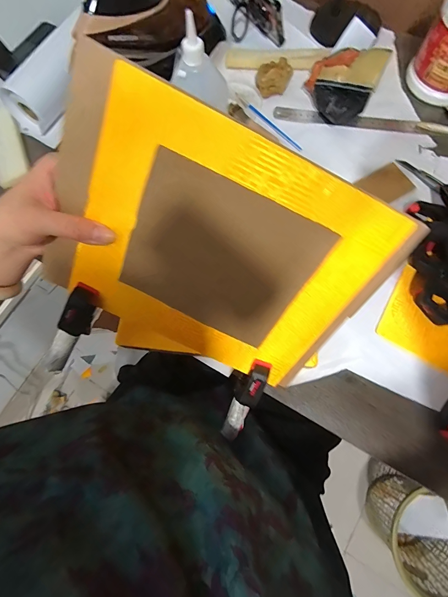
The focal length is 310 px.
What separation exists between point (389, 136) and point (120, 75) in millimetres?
471

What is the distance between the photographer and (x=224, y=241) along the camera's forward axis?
0.257 meters

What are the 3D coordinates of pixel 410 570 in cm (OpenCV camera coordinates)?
(49.6, 72.3, 82.2)

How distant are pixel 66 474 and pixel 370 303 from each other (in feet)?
1.298

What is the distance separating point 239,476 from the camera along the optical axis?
247mm

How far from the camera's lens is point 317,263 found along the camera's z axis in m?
0.255

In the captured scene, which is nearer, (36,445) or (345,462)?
(36,445)

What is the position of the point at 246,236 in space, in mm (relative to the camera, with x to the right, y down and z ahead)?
(19, -50, 251)

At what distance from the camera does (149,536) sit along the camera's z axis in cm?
19.0

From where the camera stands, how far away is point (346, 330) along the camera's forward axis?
41.7cm

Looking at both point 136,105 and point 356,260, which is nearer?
point 136,105

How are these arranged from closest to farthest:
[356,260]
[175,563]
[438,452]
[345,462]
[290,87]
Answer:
[175,563], [356,260], [438,452], [290,87], [345,462]

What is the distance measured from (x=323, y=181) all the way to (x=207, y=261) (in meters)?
0.112

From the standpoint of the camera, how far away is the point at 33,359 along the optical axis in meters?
0.908

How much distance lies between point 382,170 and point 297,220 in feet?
1.152

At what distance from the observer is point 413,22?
604 millimetres

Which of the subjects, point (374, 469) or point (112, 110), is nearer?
point (112, 110)

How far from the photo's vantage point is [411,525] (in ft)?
3.080

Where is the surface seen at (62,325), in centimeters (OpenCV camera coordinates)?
(-15.8, 2.6, 30.3)

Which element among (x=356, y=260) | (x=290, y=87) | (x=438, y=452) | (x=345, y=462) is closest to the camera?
(x=356, y=260)

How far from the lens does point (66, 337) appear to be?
328 millimetres

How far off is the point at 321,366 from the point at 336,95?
1.410 feet

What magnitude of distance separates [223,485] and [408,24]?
0.858 metres
